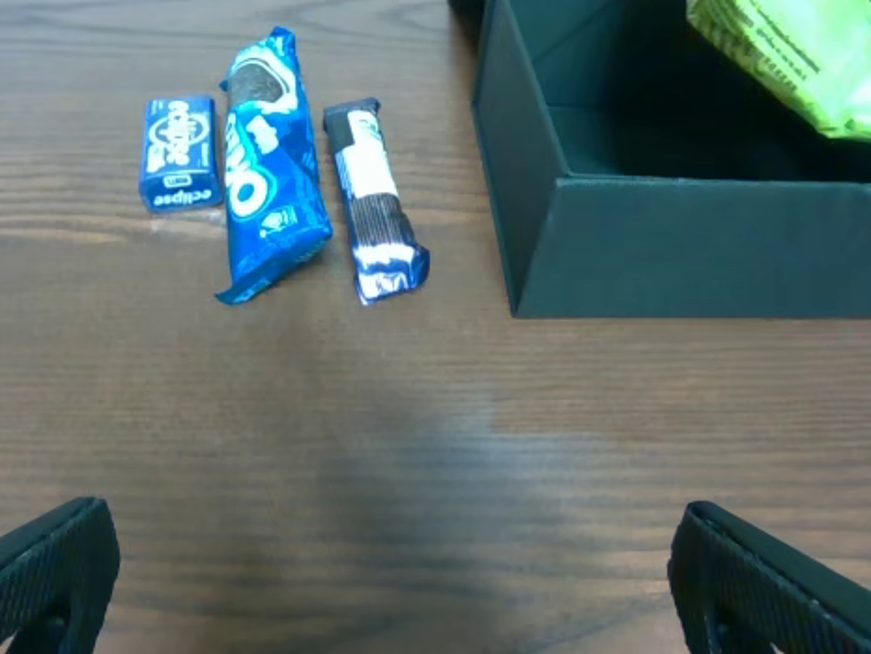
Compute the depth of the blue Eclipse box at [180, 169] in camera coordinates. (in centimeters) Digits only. 30.5
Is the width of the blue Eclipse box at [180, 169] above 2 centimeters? yep
